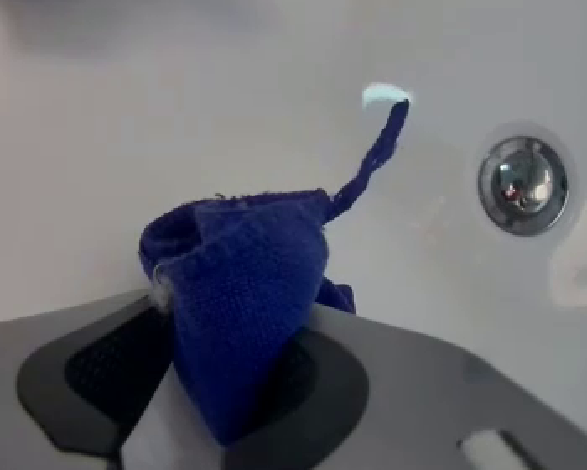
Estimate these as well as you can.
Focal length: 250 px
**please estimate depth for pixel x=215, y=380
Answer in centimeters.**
8.2 centimeters

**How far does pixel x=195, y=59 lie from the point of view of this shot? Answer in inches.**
5.9 inches

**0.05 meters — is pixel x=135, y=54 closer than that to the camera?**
no

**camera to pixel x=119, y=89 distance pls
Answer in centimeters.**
12.4 centimeters

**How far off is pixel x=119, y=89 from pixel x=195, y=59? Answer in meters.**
0.064 meters

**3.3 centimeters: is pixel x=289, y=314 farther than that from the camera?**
yes

